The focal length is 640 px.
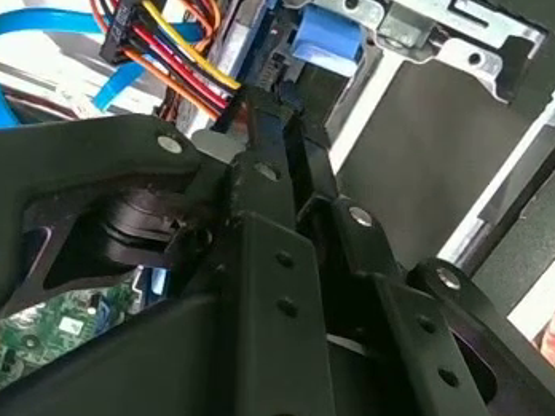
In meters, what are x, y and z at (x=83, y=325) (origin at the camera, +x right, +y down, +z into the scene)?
(-0.121, 0.074, 0.392)

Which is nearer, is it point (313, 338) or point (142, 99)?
point (313, 338)

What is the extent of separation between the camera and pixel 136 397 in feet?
0.225

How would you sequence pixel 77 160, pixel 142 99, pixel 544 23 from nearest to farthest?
pixel 77 160 < pixel 544 23 < pixel 142 99

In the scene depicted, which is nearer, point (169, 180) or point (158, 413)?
point (158, 413)

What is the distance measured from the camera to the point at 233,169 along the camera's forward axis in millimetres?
119

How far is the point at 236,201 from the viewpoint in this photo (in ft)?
0.353

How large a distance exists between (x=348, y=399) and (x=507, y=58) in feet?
0.364

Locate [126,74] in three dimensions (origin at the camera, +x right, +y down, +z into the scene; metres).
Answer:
(-0.061, -0.054, 0.251)

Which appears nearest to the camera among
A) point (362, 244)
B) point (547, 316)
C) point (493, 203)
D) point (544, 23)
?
point (362, 244)

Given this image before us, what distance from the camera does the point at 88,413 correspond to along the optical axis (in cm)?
6.4

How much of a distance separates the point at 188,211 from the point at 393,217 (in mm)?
160

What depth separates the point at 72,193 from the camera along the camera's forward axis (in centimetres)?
8.9

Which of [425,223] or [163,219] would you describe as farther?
[425,223]

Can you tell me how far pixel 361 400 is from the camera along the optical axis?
0.085m

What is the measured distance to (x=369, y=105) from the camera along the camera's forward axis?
0.173 m

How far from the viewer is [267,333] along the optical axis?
0.077 m

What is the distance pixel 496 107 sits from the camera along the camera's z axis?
20.0 cm

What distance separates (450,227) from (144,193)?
0.117 meters

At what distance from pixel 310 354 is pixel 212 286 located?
2.0 centimetres

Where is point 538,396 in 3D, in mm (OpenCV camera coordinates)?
(40, 29, 102)

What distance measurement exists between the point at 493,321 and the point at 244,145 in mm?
58

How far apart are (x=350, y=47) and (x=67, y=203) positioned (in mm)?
95
